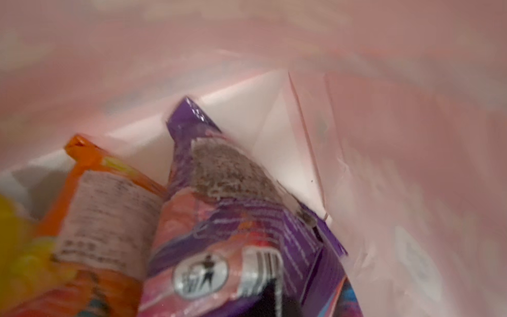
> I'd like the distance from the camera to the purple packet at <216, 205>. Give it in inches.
4.1 inches
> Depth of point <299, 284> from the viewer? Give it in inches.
3.9 inches
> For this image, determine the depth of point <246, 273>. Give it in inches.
3.4 inches
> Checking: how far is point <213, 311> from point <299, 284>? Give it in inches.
1.1 inches
